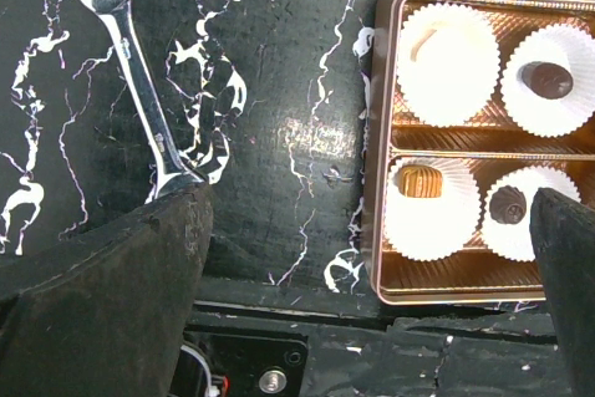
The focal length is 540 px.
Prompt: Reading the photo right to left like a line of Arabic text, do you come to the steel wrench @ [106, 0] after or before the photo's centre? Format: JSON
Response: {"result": "after"}

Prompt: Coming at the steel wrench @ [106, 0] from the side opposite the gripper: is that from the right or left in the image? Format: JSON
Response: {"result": "left"}

